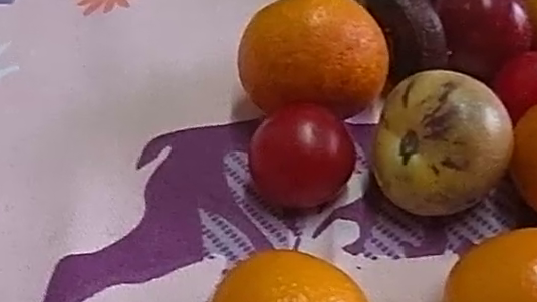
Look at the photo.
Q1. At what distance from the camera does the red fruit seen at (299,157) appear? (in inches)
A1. about 6.6 inches

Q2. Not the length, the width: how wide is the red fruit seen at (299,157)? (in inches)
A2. about 1.2 inches

